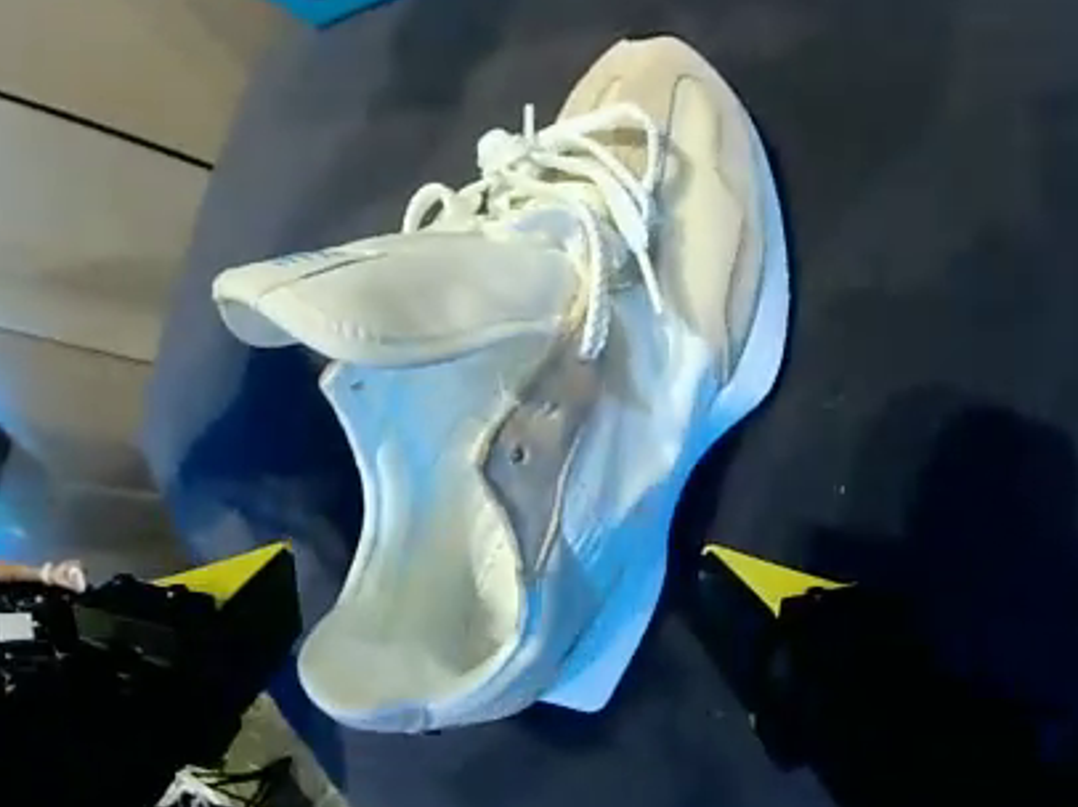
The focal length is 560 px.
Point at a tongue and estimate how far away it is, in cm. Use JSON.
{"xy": [394, 298], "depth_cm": 11.1}
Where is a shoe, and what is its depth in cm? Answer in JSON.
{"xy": [564, 322], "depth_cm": 13.9}
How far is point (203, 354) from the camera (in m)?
0.605
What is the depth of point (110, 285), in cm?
141.6
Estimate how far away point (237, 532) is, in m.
0.466
